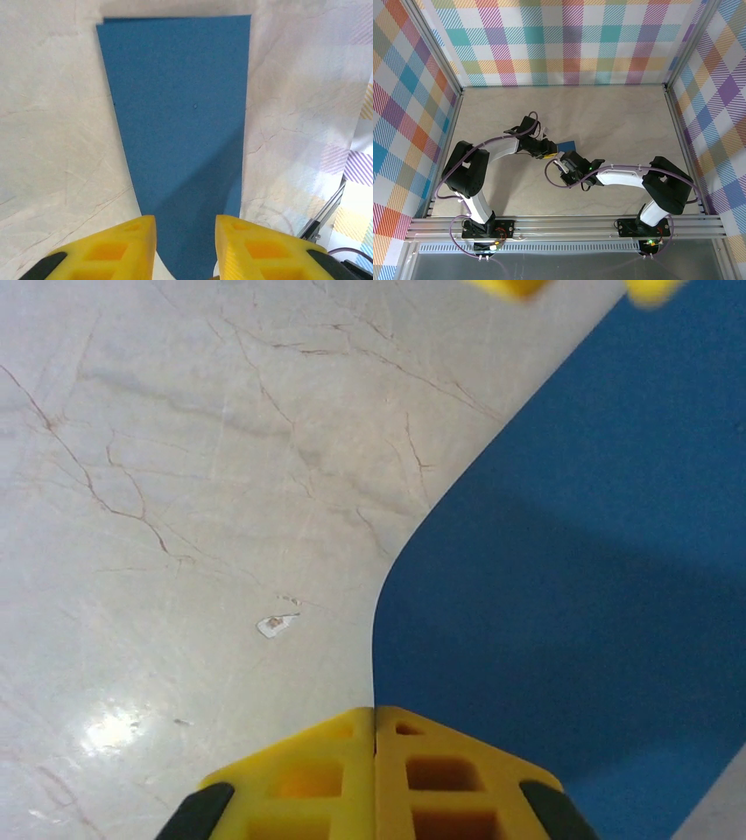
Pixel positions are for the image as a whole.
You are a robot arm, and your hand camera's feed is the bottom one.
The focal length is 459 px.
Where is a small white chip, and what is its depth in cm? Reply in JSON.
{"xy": [275, 625], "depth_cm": 12.5}
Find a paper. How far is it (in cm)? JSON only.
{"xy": [583, 573], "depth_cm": 12.3}
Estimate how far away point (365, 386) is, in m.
0.134
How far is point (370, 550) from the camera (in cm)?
12.8
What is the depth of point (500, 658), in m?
0.122
